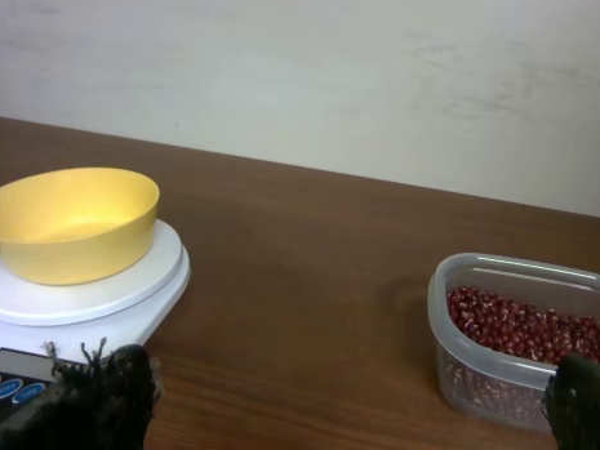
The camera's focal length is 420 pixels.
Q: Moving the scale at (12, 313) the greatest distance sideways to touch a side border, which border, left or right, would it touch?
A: Right.
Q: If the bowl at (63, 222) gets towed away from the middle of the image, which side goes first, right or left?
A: Left.
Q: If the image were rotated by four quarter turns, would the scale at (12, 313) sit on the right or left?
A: Left.
